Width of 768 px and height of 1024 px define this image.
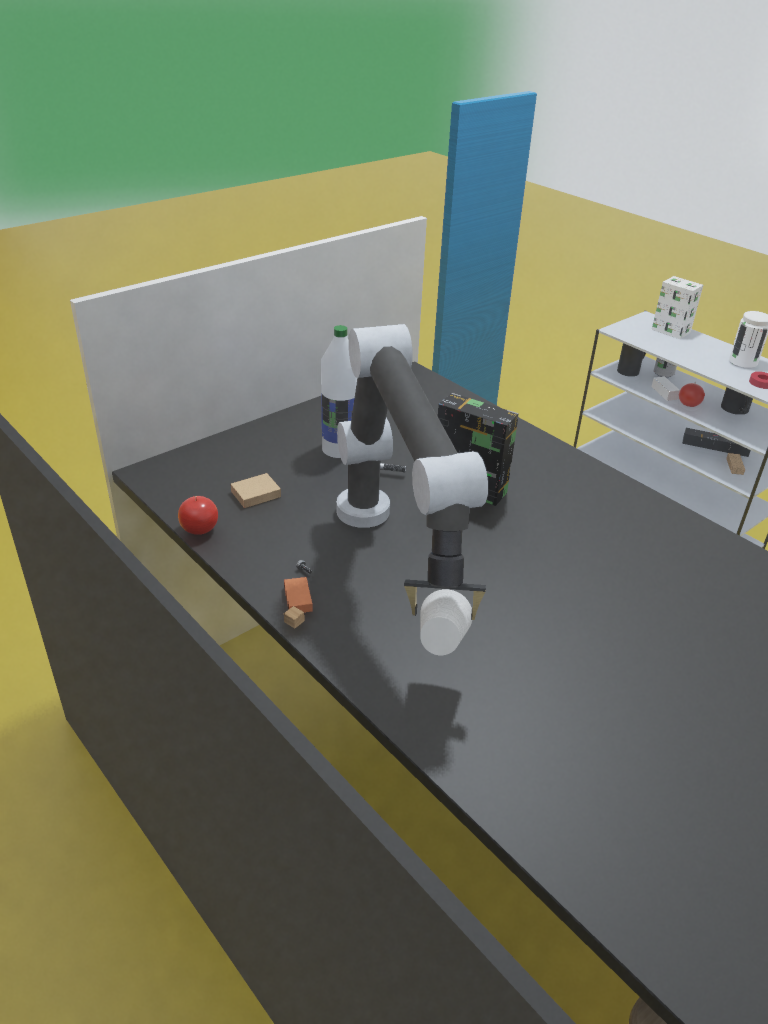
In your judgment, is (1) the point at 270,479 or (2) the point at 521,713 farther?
(1) the point at 270,479

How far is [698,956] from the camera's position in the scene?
1.07 meters

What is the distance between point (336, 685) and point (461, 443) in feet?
2.11

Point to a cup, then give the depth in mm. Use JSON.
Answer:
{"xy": [444, 621], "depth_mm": 1292}

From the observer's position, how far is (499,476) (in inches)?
70.79

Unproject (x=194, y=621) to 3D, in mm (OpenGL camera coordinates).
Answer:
(-261, -151, -1150)

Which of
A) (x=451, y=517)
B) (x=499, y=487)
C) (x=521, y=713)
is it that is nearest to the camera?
(x=451, y=517)

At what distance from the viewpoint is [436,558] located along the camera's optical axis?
4.289ft

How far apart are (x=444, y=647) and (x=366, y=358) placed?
51.4cm

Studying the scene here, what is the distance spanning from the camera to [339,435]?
5.587 feet

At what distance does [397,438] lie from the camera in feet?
6.76

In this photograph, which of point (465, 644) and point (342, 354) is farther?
point (342, 354)

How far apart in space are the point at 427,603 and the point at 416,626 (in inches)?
6.74

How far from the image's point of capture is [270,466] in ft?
6.37

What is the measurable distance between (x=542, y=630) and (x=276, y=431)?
87.9 cm

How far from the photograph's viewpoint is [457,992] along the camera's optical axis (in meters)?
0.88

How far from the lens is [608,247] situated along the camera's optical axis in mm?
5386

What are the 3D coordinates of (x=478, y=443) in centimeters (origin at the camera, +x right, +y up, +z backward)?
(20.2, 14.7, -178.3)
